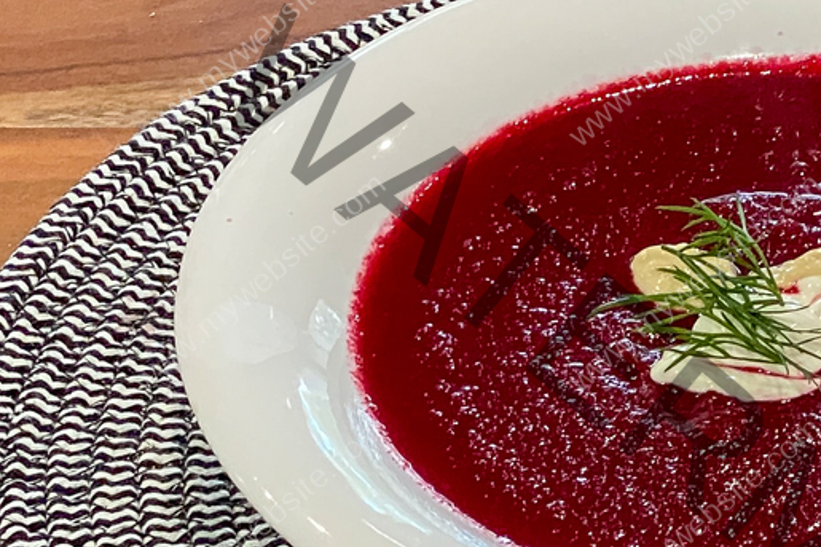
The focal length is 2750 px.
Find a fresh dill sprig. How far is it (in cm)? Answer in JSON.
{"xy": [722, 299], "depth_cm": 59.8}
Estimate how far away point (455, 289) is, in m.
0.613
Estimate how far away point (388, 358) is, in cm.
59.5
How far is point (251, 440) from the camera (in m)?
0.546
